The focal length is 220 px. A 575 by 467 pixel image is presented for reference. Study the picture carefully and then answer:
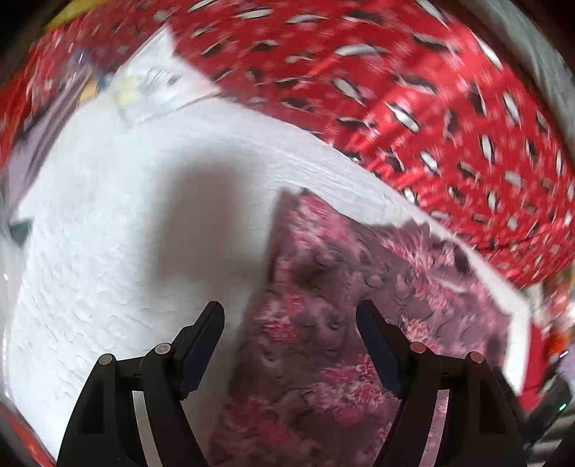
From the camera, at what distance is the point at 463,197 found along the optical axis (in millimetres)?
202

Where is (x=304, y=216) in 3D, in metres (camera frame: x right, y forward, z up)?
(0.014, 0.182, 0.018)

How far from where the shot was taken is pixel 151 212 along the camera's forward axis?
0.166 m

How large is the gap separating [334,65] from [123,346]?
284mm

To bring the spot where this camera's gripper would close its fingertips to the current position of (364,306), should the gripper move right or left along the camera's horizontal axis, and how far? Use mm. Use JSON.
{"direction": "right", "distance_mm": 36}

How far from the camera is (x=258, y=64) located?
16.7 centimetres

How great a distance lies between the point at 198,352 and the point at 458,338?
0.255 metres

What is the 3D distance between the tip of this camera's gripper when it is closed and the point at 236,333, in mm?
56

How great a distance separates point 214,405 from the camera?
119mm

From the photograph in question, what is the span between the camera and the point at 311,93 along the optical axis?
18.1 centimetres

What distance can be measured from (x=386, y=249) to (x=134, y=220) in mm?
228

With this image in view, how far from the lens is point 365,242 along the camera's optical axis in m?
0.188

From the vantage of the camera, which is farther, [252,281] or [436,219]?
[436,219]

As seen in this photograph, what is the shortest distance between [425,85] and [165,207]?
257 millimetres

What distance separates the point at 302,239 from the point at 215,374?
0.124 m

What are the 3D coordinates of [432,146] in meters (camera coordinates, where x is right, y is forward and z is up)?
(0.147, 0.175, 0.094)

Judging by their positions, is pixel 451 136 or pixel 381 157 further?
pixel 381 157

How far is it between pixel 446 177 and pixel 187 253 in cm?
27.2

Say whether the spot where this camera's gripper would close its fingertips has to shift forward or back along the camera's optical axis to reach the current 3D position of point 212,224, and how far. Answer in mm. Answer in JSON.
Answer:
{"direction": "forward", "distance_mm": 52}

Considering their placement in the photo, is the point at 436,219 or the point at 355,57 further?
the point at 436,219

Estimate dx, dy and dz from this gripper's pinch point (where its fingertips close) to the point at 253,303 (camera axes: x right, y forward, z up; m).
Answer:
(-0.027, 0.035, -0.016)

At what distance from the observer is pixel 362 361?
139mm

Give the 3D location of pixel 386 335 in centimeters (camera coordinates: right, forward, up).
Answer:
(3.8, 7.3, -3.8)

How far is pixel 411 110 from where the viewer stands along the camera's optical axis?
0.156 m

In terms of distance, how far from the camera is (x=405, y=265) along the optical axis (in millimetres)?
191
